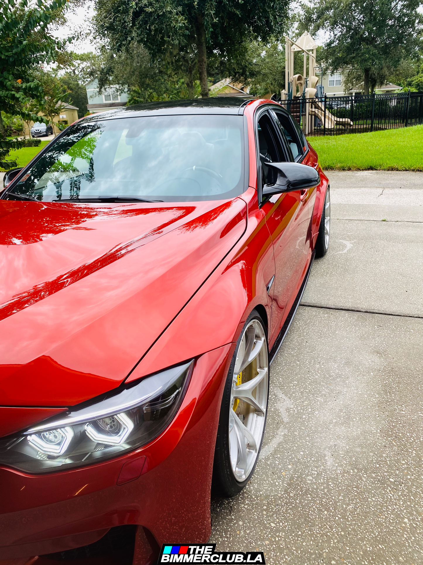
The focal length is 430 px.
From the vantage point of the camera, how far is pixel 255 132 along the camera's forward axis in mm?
2639

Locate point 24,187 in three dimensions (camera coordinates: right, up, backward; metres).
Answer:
(-1.20, 0.61, -2.78)

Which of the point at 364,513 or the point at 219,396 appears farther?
the point at 364,513

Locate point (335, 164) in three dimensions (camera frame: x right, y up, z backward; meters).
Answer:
(2.99, 2.86, -10.48)

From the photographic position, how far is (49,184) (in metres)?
2.71

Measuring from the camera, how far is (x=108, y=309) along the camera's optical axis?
1.37 metres

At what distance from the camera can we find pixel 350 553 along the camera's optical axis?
1631 mm

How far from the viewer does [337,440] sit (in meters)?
2.21

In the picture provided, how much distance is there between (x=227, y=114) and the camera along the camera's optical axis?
277 cm

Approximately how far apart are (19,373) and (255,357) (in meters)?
1.14

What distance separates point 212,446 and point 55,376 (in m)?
0.56

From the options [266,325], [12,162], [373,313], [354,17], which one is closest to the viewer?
[266,325]

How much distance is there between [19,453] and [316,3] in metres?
43.8

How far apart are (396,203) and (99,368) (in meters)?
6.92

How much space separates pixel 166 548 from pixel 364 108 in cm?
1868

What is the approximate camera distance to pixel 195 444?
1302 millimetres

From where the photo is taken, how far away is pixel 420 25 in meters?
34.3

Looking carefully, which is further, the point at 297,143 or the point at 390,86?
the point at 390,86

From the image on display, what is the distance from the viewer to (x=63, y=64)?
28.3 m

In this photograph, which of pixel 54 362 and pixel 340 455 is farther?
pixel 340 455

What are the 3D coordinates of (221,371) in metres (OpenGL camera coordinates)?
(0.03, -0.29, -1.44)

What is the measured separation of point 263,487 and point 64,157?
235 cm

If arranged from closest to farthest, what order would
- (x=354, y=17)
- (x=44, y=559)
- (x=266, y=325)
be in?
(x=44, y=559)
(x=266, y=325)
(x=354, y=17)
